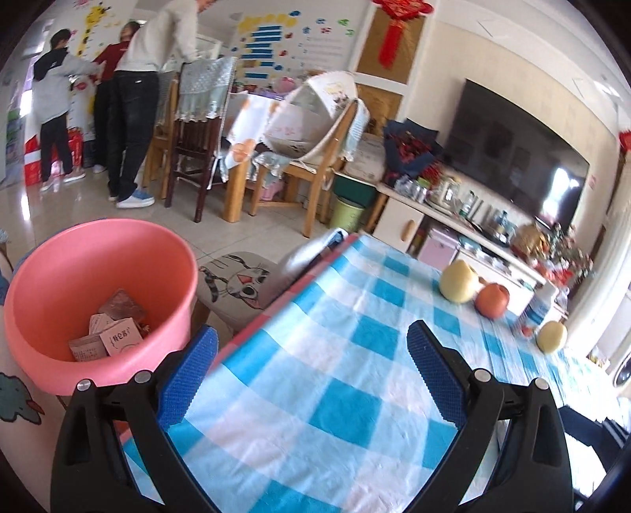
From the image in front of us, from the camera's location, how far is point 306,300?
285mm

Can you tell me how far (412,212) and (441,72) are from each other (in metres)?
1.136

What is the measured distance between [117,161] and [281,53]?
169.9 cm

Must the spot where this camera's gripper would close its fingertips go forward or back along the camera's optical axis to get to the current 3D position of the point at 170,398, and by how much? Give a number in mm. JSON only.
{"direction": "back", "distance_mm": 70}

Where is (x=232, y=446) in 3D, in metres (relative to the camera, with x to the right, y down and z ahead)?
(-0.056, 0.132, 0.125)

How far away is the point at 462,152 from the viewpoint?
130.8 centimetres

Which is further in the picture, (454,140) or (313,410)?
(454,140)

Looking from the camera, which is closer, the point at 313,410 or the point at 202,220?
the point at 313,410

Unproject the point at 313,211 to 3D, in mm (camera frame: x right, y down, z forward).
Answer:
(10, -284, 1471)

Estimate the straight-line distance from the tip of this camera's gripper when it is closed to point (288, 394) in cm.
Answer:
9.6

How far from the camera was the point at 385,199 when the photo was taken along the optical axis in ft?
4.788

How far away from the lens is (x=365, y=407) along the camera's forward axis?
0.185 metres

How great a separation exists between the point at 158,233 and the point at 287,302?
175mm

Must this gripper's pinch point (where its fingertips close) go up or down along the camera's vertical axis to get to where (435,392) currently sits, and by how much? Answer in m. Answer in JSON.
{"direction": "down", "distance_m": 0.018}

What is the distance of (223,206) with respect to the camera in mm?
1598

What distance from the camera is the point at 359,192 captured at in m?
1.559

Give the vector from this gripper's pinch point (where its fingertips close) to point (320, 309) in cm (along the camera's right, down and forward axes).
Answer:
(1.1, 2.7, 15.7)

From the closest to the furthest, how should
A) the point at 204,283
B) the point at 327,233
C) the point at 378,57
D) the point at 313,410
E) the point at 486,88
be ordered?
the point at 313,410
the point at 327,233
the point at 204,283
the point at 486,88
the point at 378,57

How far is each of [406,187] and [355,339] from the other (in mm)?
1318

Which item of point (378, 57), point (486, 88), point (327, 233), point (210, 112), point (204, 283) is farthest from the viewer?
point (378, 57)

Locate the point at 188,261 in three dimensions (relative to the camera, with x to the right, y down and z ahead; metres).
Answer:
(-0.122, 0.004, 0.218)

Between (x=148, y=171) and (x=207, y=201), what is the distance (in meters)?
0.646

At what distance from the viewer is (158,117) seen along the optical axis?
3.754 feet

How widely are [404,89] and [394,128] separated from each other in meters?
0.385

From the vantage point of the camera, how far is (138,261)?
25.2 cm

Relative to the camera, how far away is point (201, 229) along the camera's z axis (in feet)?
4.206

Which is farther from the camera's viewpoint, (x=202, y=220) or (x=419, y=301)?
(x=202, y=220)
